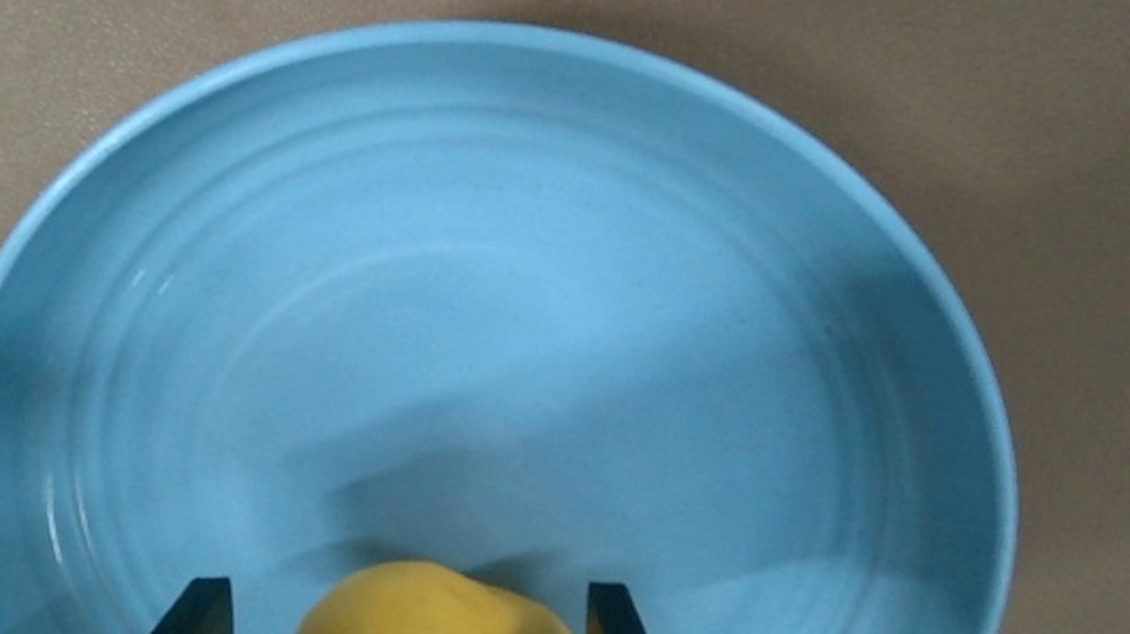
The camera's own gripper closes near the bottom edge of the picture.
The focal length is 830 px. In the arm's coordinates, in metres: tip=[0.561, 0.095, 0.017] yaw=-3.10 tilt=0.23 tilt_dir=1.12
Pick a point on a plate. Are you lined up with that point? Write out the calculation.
Plate: at (509, 304)
Going straight down, the gripper lands at: (414, 617)
Gap right in the image ≈ 0.017 m
Gap up in the image ≈ 0.059 m
Image right, in the arm's axes = (cos(yaw), sin(yaw)) = (cos(-3.10), sin(-3.10)) = (-0.999, -0.042)
Image up, in the arm's axes = (-sin(yaw), cos(yaw)) = (0.042, -0.999)
Move = gap right × image right + gap up × image up = 0.017 × (-0.999, -0.042) + 0.059 × (0.042, -0.999) = (-0.015, -0.060) m
Goal = tip + move = (0.561, 0.095) + (-0.015, -0.060) = (0.546, 0.035) m
Distance to move = √((-0.015)² + (-0.060)²) = 0.062 m
Lined up (within 0.02 m)? 0.062 ≥ 0.02, so no
